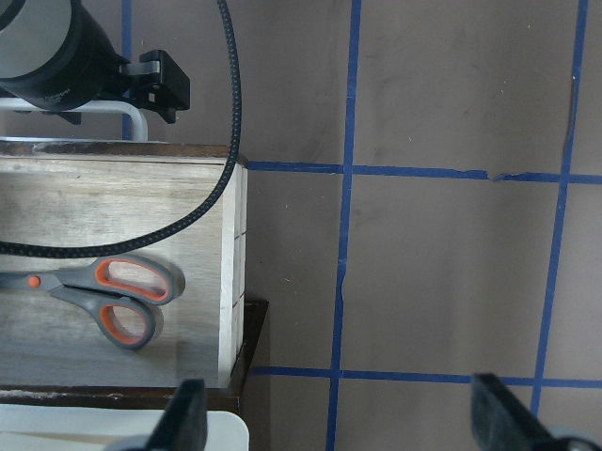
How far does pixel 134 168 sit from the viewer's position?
358 millimetres

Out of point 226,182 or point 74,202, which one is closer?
point 226,182

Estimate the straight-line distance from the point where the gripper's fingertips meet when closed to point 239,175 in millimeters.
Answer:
206

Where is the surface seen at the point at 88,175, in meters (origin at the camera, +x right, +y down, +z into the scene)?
(-0.179, -0.044, 0.366)

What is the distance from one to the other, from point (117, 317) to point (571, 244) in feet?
1.57

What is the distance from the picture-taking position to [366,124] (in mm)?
473

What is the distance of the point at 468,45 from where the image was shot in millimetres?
460

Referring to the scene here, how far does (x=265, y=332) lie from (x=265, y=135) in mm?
223

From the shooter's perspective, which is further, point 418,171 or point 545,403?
point 545,403

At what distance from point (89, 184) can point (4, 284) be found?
0.373 ft

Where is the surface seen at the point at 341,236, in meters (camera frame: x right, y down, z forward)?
(0.045, 0.010, 0.490)

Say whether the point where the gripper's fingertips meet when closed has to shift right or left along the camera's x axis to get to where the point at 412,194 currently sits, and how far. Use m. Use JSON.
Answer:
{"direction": "right", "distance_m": 0.110}

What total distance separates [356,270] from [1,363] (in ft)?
1.15

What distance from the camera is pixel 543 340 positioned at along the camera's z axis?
1.655 feet

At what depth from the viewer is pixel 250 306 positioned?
48.3 cm

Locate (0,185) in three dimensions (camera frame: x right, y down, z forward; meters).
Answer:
(-0.260, -0.036, 0.375)

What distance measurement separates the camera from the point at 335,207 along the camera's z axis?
48.5 cm

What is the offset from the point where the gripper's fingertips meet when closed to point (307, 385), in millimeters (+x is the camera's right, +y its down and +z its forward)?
(-6, 129, 354)

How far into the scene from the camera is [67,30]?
0.26m

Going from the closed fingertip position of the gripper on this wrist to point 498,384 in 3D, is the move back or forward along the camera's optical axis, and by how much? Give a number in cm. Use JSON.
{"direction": "back", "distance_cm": 2.7}

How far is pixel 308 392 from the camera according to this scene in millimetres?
516

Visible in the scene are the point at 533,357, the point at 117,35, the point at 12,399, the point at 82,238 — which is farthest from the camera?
the point at 533,357

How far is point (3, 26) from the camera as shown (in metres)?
0.23

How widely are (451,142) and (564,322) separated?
0.814ft

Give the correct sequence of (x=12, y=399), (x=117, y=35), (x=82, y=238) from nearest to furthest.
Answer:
(x=12, y=399) < (x=82, y=238) < (x=117, y=35)

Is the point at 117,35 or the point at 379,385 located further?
the point at 379,385

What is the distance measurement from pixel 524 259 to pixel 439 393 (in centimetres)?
18.4
